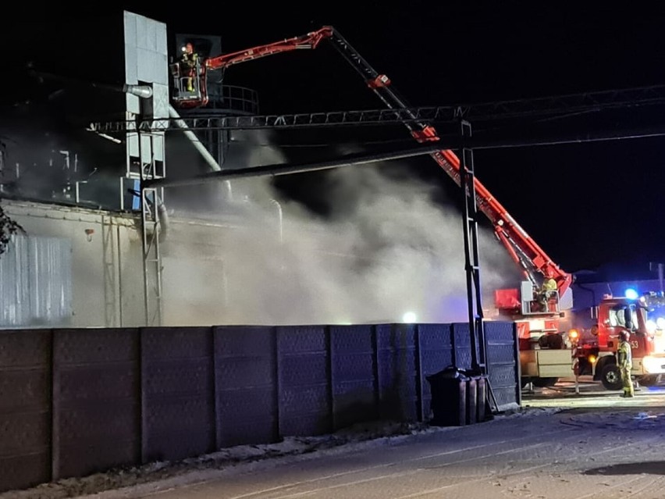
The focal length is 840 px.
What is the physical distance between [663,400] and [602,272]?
3189 cm

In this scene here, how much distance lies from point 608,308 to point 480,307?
375 inches

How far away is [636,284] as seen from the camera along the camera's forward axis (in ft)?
145

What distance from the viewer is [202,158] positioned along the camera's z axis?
32656 mm

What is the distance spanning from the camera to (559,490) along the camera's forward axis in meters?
9.59

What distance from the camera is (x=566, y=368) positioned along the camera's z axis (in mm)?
25141

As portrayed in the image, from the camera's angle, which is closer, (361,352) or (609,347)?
(361,352)

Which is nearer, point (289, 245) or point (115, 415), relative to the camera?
point (115, 415)

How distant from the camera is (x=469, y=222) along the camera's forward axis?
18953 mm

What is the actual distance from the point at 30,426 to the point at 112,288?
42.5ft

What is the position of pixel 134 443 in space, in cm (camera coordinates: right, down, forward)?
(-280, 274, 1190)

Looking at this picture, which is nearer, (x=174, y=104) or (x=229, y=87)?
(x=174, y=104)

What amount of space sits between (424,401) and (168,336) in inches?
281

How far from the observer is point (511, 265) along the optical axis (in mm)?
28906

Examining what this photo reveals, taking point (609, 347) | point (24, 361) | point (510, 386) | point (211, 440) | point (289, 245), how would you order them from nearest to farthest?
point (24, 361)
point (211, 440)
point (510, 386)
point (609, 347)
point (289, 245)

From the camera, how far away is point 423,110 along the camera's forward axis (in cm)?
1988

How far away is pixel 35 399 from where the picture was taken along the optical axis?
35.0 feet

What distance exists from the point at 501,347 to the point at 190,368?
10218 mm

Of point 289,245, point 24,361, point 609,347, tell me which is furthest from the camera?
point 289,245

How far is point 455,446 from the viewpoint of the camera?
46.1ft

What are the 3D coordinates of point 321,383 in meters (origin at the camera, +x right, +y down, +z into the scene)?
(-0.19, 2.45, 15.30)

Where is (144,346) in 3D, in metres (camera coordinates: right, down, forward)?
(-2.73, 1.41, 12.20)

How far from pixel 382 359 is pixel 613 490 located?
25.2ft
